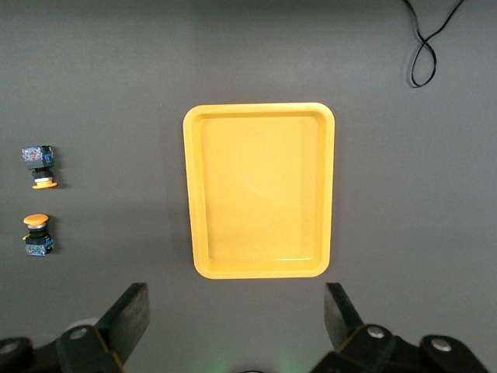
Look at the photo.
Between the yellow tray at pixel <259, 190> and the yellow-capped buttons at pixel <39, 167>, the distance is 16 in.
